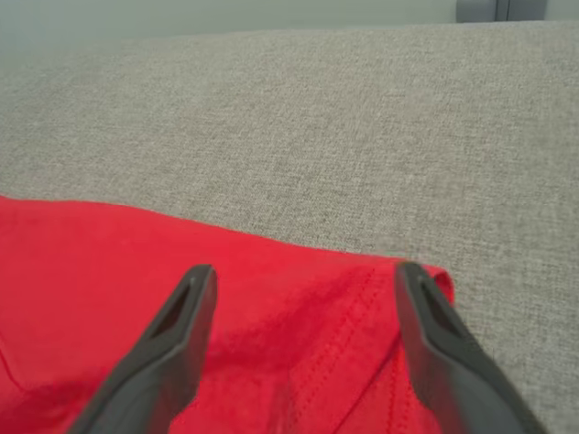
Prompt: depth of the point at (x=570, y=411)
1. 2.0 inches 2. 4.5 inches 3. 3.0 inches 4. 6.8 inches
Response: 2. 4.5 inches

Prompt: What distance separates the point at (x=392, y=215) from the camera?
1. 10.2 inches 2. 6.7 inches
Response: 2. 6.7 inches

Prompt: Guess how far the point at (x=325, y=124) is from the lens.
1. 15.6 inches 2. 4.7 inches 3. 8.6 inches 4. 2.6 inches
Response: 3. 8.6 inches

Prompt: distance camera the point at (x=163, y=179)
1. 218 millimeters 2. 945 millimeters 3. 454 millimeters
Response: 1. 218 millimeters

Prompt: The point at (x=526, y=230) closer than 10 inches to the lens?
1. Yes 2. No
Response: 1. Yes

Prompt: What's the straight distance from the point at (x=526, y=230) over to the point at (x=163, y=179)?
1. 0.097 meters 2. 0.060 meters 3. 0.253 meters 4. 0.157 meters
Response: 4. 0.157 meters

